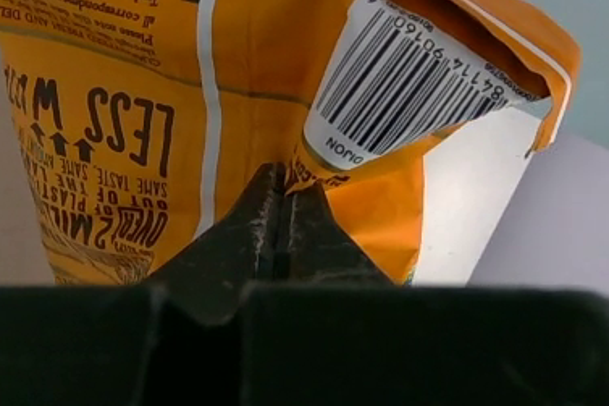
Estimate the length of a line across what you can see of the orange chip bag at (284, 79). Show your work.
Actual size ~ 13.1 cm
Opposite edges: (6, 81), (573, 78)
Size in pixels = sqrt((573 - 6)**2 + (81 - 78)**2) = 567 px
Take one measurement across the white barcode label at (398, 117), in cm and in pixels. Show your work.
Actual size ~ 2.8 cm
Opposite edges: (369, 160), (452, 39)
Size in pixels = sqrt((452 - 369)**2 + (160 - 39)**2) = 147 px
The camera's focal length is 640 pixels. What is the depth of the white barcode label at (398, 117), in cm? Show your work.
Depth = focal length * actual size / size in pixels = 640 * 2.8 / 147 = 12.2 cm
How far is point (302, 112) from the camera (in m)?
0.137
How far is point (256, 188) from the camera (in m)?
0.124
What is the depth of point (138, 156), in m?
0.151
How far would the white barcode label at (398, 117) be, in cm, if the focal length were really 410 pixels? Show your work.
Depth = focal length * actual size / size in pixels = 410 * 2.8 / 147 = 7.8 cm
